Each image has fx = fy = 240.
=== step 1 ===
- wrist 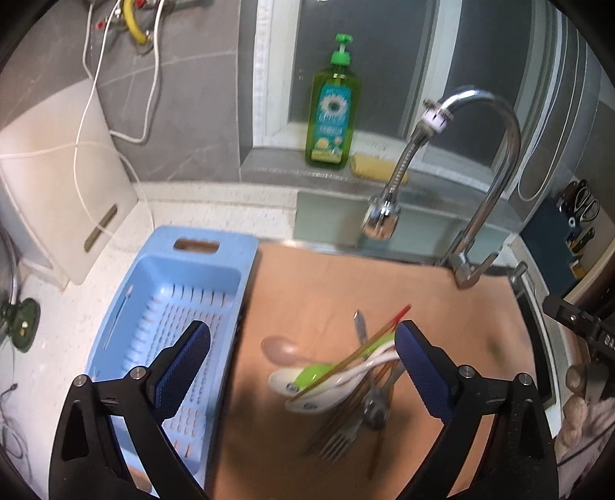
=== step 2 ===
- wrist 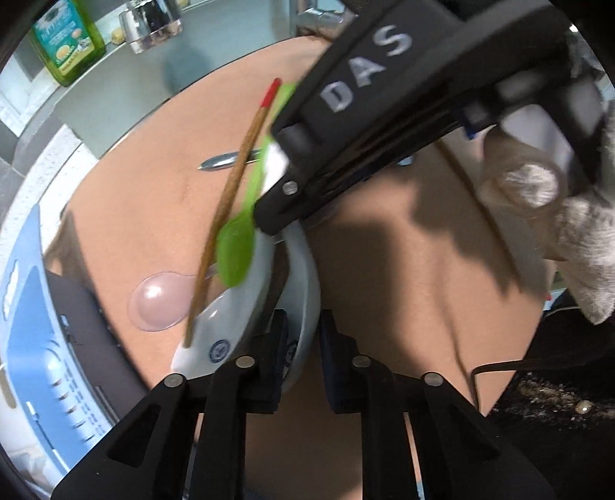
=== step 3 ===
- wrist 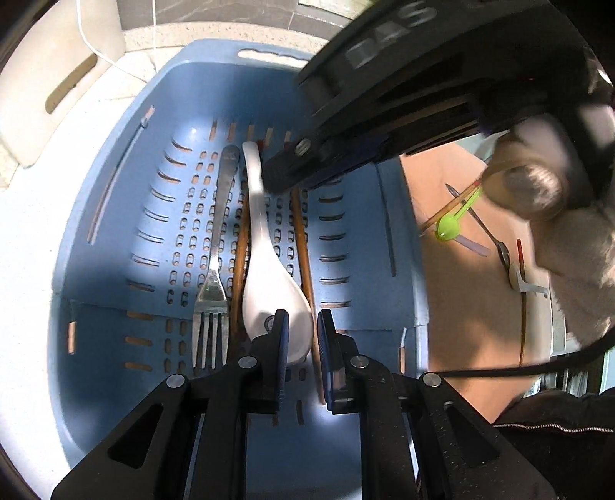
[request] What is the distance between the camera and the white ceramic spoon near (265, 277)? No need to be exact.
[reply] About 15 centimetres.
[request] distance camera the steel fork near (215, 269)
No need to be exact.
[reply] About 16 centimetres.
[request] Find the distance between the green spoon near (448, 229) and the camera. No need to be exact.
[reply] About 20 centimetres.
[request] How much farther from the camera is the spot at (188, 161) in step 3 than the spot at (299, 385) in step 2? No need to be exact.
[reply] 5 centimetres.
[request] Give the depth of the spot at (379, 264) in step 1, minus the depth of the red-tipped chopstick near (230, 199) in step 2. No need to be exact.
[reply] 24 centimetres.
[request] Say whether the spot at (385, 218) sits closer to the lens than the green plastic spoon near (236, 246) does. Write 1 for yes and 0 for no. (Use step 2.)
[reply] 0
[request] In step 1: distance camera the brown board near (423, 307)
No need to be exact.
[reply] About 33 centimetres.
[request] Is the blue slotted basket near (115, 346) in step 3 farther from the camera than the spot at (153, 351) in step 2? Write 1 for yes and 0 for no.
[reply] 0
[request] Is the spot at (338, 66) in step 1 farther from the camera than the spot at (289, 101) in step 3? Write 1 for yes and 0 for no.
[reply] 1
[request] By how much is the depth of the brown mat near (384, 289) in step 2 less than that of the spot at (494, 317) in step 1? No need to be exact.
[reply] 19 centimetres.
